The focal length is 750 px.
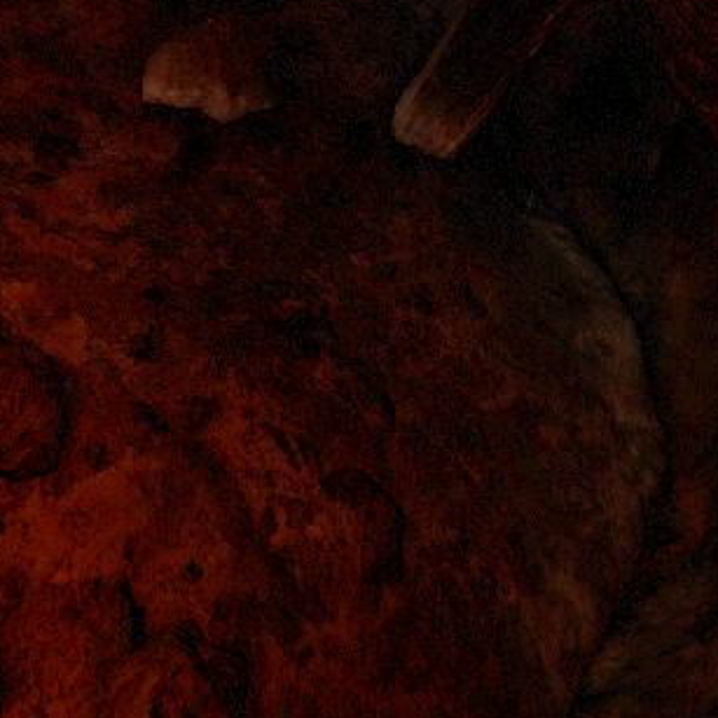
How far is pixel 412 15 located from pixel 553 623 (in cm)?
234

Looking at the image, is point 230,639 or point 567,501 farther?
point 567,501

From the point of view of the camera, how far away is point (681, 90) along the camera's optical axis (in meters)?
1.45

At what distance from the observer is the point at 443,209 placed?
223 centimetres

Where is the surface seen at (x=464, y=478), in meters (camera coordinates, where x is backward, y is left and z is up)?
(-1.70, -0.24, -0.25)

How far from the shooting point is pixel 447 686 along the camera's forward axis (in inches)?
57.4

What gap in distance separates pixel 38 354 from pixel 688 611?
4.42 ft

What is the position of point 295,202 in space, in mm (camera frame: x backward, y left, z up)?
(-1967, 163, 423)

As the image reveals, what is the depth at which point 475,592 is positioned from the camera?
5.12 feet

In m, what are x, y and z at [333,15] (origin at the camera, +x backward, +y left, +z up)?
(-2.50, 0.09, 1.22)

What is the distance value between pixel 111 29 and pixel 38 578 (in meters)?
1.49

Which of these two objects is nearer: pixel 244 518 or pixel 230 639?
pixel 230 639

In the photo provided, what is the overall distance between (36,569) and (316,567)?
0.45 metres

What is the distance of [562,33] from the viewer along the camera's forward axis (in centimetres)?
242

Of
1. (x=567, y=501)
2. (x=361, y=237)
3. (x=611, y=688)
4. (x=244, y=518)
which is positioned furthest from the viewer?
(x=361, y=237)

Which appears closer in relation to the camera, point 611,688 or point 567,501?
point 611,688

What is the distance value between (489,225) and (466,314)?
0.39m

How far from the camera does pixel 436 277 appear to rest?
2.07 metres

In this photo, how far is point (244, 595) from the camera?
1.35 metres

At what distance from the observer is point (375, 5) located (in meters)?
2.76

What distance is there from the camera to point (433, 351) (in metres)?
1.92

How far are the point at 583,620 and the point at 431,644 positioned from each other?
457mm

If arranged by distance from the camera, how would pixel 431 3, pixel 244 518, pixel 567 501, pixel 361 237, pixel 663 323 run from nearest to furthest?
pixel 244 518 → pixel 567 501 → pixel 361 237 → pixel 663 323 → pixel 431 3
